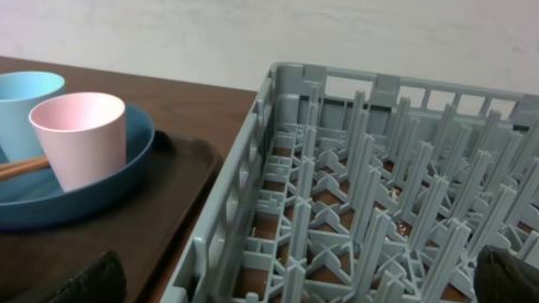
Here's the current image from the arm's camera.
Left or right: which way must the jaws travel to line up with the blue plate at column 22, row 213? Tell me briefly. Left, judging by the image.
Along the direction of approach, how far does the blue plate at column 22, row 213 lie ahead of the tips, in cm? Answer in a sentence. The blue plate at column 22, row 213 is 15.7 centimetres ahead.
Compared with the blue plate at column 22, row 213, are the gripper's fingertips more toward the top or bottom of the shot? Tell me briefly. The gripper's fingertips are closer to the bottom edge than the blue plate at column 22, row 213.
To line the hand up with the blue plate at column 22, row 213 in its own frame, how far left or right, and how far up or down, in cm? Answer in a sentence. Shift 21.1 centimetres to the left and 8.8 centimetres down.
